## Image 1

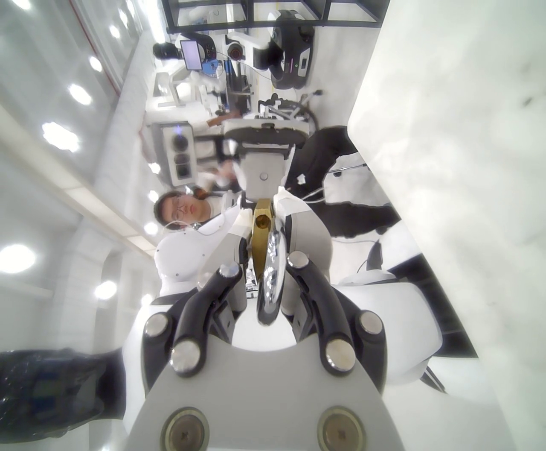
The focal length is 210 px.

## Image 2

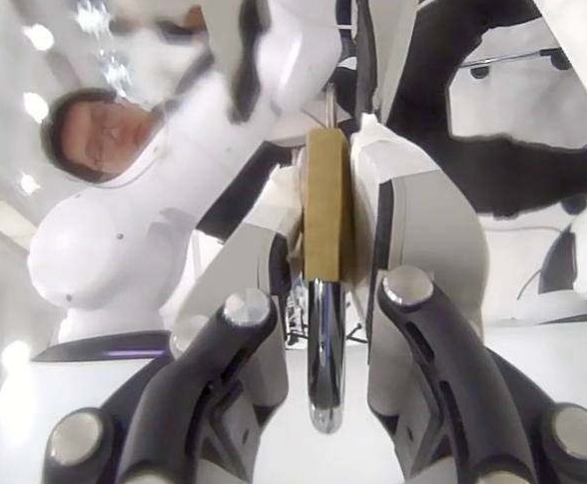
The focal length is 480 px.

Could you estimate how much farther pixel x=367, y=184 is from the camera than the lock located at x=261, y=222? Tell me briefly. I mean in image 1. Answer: Depth-wise, pixel x=367, y=184 exceeds the lock located at x=261, y=222 by 121 centimetres.
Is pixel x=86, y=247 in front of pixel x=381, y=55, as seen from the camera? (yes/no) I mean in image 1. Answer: no
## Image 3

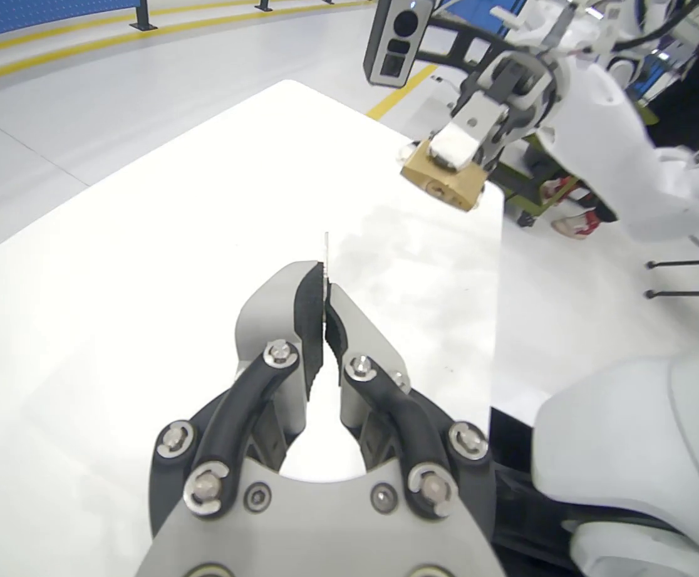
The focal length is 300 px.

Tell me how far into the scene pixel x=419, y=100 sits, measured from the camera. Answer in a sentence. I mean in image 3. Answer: From the look of it, pixel x=419, y=100 is 260 centimetres from the camera.
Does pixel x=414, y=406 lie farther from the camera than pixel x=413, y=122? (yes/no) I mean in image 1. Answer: yes
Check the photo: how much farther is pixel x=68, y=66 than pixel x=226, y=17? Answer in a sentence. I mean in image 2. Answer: From the camera, pixel x=68, y=66 is more distant than pixel x=226, y=17 by 457 centimetres.
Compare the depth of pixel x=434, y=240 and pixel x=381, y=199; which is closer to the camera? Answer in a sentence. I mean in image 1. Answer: Between pixel x=381, y=199 and pixel x=434, y=240, the nearer to the camera turns out to be pixel x=434, y=240.
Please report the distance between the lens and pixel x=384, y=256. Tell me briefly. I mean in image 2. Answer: Measured from the camera, pixel x=384, y=256 is 10 centimetres away.
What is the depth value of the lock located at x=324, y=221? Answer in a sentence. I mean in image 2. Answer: The distance between the lens and the lock located at x=324, y=221 is 11 centimetres.
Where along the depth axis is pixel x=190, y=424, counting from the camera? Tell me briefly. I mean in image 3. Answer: The camera is separated from pixel x=190, y=424 by 7 centimetres.
